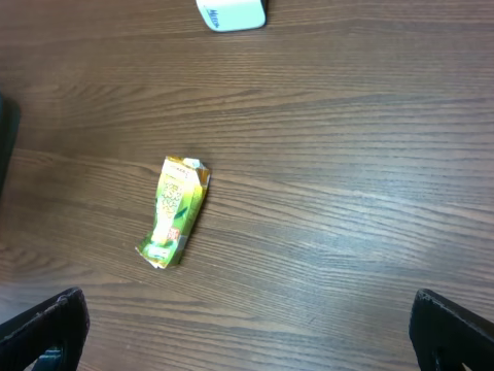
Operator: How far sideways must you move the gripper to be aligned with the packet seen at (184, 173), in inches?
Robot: 3.2 in left
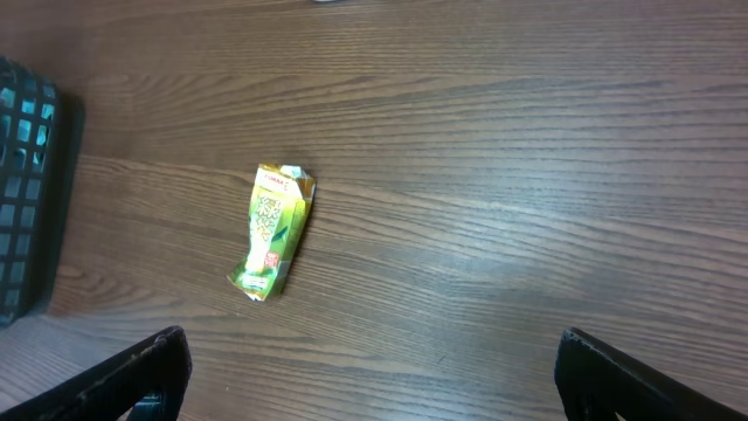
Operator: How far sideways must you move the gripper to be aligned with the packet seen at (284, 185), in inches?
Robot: 3.5 in left
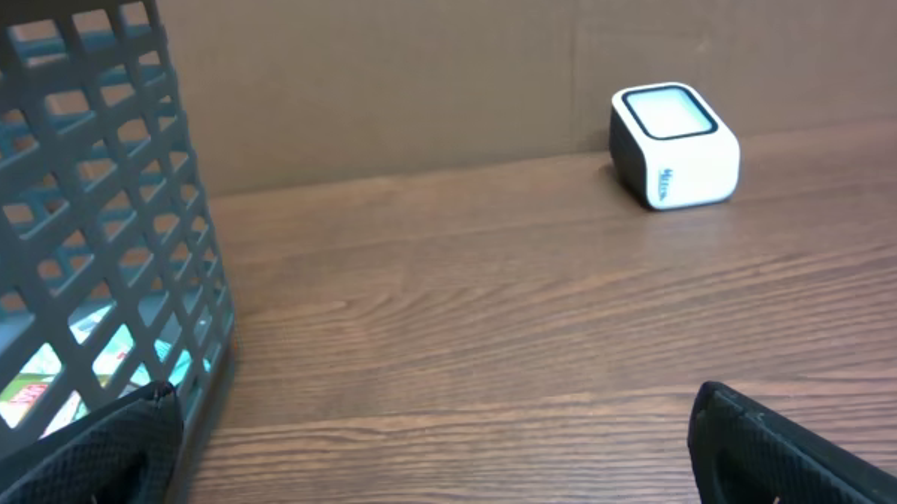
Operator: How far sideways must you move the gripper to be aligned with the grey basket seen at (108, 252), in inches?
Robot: 5.2 in left
